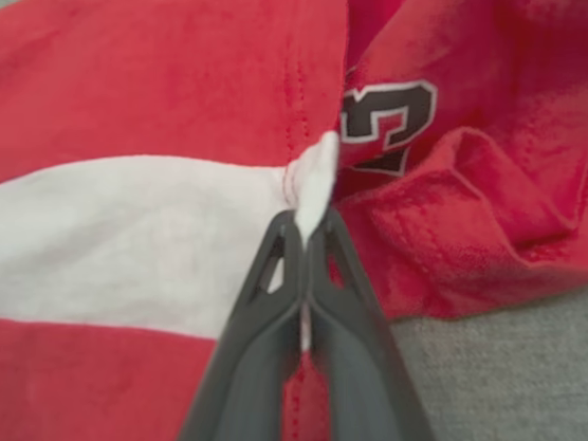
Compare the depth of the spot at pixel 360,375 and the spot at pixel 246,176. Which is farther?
The spot at pixel 246,176
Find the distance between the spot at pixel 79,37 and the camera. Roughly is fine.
152 mm
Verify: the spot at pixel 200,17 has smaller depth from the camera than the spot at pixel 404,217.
Nope
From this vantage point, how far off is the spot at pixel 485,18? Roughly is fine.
97 mm
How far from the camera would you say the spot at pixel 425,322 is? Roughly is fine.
114 mm
